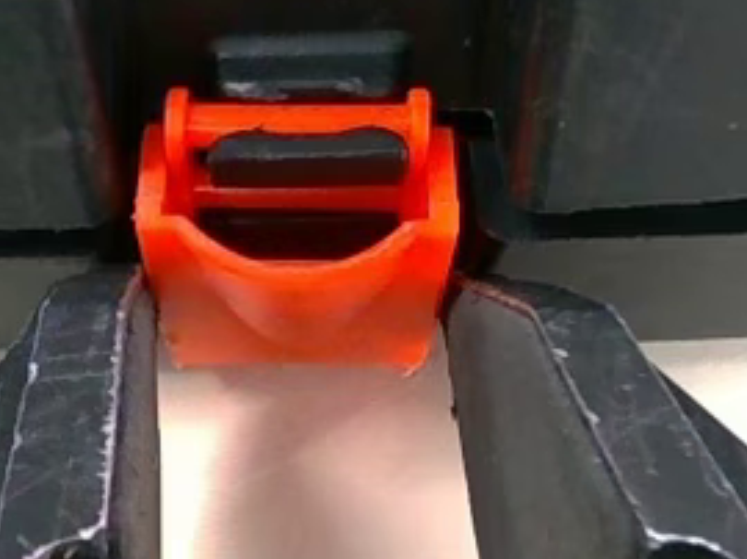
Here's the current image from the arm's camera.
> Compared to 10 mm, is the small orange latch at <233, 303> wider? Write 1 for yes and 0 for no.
1
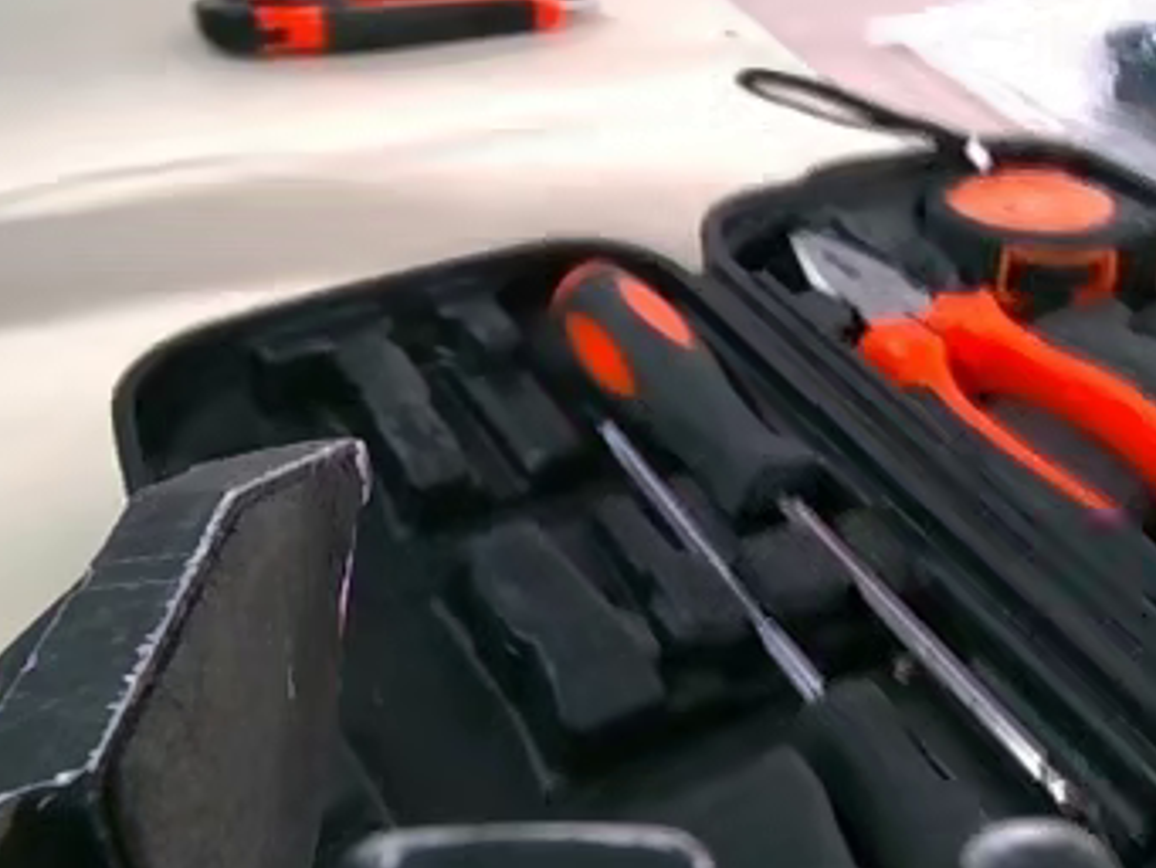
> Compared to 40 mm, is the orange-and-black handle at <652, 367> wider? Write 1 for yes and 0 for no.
0
